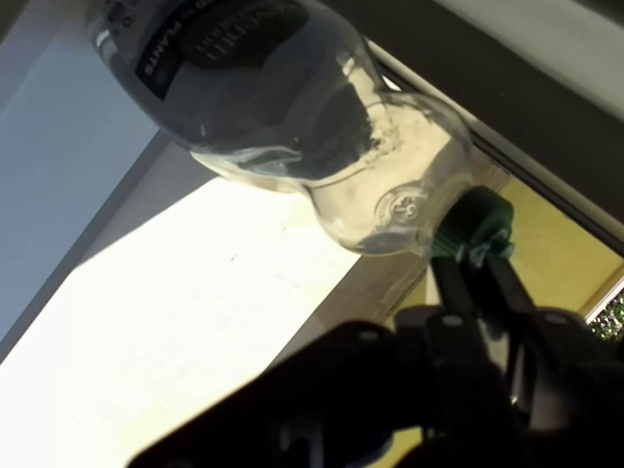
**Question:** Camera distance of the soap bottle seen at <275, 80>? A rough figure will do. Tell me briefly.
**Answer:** Looks like 222 mm.

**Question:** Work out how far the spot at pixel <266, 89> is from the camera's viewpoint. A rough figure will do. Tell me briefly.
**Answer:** Around 223 mm.

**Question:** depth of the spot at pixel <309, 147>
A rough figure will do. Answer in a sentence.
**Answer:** The camera is 211 mm from the spot at pixel <309, 147>.

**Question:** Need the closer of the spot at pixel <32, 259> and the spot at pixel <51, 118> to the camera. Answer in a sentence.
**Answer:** The spot at pixel <51, 118> is the nearer one.

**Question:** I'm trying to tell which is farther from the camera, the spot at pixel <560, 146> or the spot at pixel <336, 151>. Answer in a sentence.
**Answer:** The spot at pixel <560, 146> is more distant.

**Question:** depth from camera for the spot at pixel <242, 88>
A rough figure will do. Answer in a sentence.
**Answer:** I'd estimate 228 mm.

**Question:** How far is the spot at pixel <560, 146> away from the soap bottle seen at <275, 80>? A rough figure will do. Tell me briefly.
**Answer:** Roughly 133 mm in a straight line.

